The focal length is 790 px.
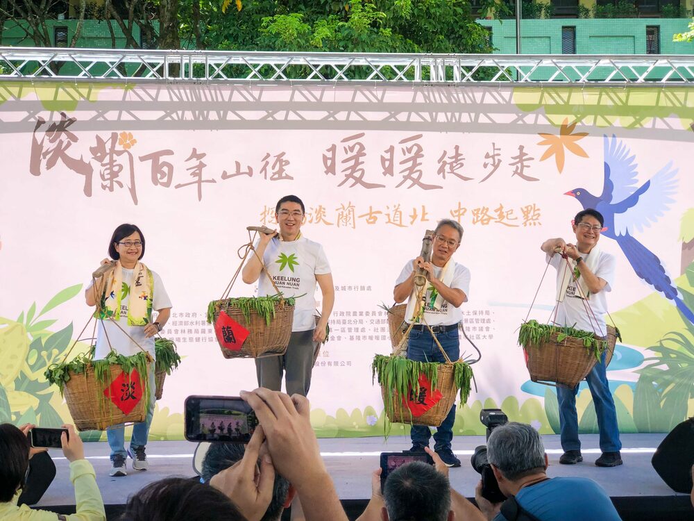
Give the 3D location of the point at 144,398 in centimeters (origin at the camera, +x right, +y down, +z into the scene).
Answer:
(-102, 69, 395)

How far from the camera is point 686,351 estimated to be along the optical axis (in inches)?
201

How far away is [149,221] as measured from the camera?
5.00 m

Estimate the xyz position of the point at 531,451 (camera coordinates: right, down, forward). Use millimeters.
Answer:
(545, 563, 2316)

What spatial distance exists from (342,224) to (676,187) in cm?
218

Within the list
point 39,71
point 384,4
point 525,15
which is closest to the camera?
point 39,71

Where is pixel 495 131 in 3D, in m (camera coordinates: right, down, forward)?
(0.96, -0.83, 5.09)

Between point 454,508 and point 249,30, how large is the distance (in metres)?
9.63

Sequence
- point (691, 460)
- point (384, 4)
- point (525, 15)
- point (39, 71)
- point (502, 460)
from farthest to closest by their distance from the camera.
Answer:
point (525, 15), point (384, 4), point (39, 71), point (691, 460), point (502, 460)

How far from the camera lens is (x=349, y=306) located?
504 centimetres

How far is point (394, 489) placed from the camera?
1.92 metres

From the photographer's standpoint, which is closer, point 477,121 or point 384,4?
point 477,121

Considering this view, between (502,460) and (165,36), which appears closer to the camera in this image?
(502,460)

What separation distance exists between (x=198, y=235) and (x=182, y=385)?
96 cm

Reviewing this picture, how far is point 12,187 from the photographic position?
4930 mm

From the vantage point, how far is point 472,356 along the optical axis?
16.6 ft

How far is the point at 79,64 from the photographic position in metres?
4.67

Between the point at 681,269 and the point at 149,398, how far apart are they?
3.41 m

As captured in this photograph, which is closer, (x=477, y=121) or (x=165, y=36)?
(x=477, y=121)

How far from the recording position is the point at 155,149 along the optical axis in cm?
501

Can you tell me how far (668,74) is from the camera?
496 centimetres

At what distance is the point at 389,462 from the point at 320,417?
9.33 feet

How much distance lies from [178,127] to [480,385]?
2544mm
